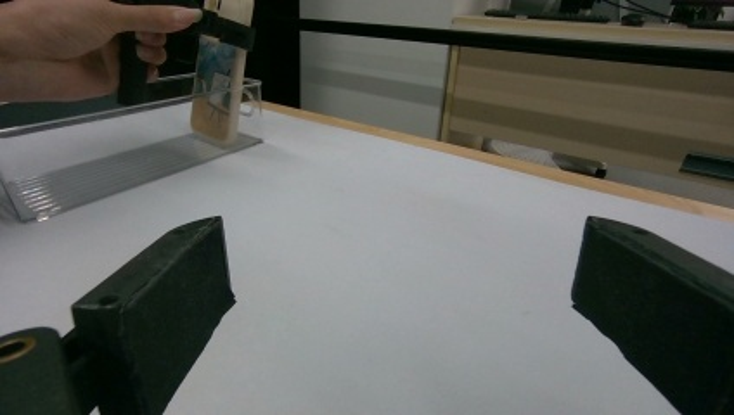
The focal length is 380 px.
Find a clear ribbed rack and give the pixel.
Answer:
(111, 163)

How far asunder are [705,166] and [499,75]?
0.702 metres

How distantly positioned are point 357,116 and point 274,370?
162.6 centimetres

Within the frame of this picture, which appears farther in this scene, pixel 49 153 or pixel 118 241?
pixel 49 153

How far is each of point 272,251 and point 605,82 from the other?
4.361 ft

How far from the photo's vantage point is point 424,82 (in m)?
1.505

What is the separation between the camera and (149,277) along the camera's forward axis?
0.206 feet

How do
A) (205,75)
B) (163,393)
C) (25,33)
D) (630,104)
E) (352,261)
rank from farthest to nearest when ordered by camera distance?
(630,104) > (205,75) > (25,33) > (352,261) > (163,393)

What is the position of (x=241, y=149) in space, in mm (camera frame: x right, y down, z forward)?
(-149, -69, 451)

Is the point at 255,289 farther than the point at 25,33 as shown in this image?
No

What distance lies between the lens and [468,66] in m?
1.422

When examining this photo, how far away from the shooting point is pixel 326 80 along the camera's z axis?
1.760 meters

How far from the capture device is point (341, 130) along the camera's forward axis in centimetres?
53.0

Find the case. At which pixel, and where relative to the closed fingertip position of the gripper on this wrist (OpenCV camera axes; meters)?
[215,92], offset (-0.173, -0.132, 0.296)

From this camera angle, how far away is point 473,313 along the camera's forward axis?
22.5cm

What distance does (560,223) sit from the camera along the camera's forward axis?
32.1 cm

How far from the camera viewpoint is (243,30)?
1.248 ft

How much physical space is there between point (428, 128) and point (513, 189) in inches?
48.78

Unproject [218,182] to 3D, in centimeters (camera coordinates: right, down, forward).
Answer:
(-14.5, -2.4, 37.1)
